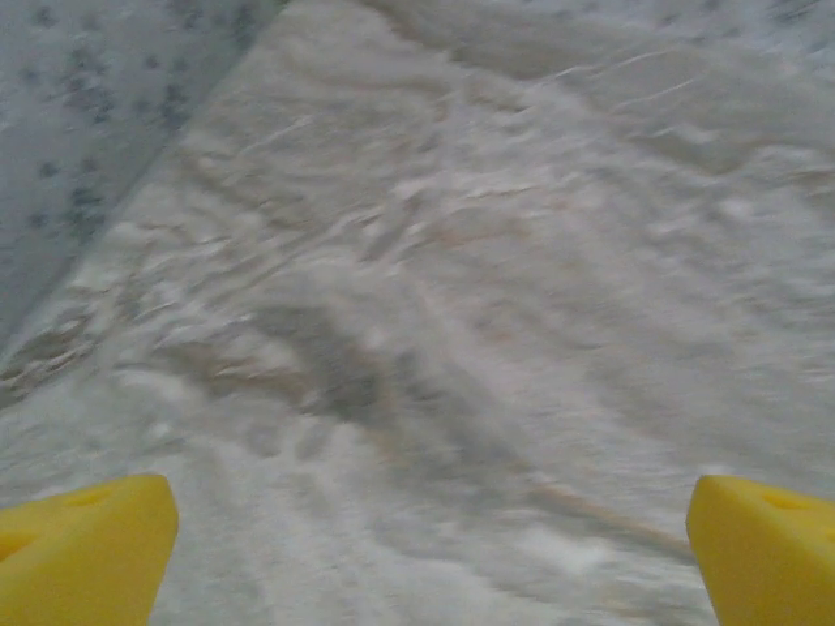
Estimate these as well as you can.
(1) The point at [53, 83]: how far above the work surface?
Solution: 4.7 cm
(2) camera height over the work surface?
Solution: 24.5 cm
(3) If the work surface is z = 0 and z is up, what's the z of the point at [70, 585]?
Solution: 16.8 cm
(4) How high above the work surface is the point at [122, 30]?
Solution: 4.2 cm
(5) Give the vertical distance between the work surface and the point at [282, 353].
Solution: 0.0 cm
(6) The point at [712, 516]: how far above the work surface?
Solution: 15.1 cm
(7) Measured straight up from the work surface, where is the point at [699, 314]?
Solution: 0.0 cm
